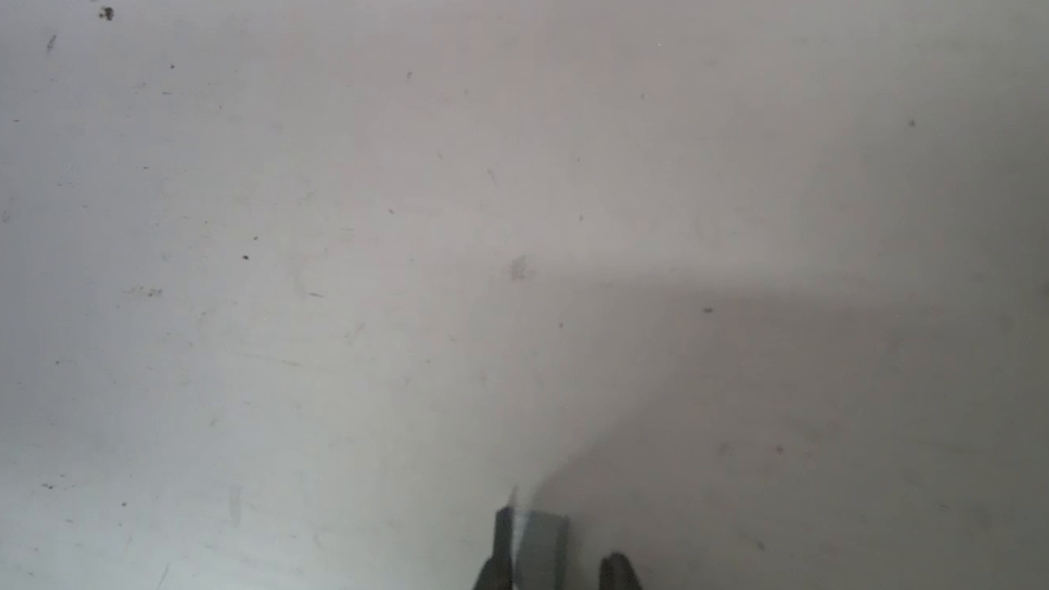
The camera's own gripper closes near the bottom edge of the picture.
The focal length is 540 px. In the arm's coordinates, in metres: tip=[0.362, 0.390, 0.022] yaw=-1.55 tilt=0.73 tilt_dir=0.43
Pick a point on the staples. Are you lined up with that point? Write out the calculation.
Staples: pixel (544, 576)
Where the gripper would land if lowered vertically: (562, 571)
Offset right in the image ≈ -0.004 m
Offset up in the image ≈ -0.001 m
Image right, in the arm's axes = (cos(yaw), sin(yaw)) = (cos(-1.55), sin(-1.55)) = (0.021, -1.000)
Image up, in the arm's axes = (-sin(yaw), cos(yaw)) = (1.000, 0.021)
Move = offset right × image right + offset up × image up = -0.004 × (0.021, -1.000) + (-0.001) × (1.000, 0.021) = (-0.001, 0.004) m
Target = tip + move = (0.362, 0.390) + (-0.001, 0.004) = (0.361, 0.394) m
Length of the move = √((-0.001)² + 0.004²) = 0.004 m
Lined up (within 0.02 m)? 0.004 < 0.02, so yes
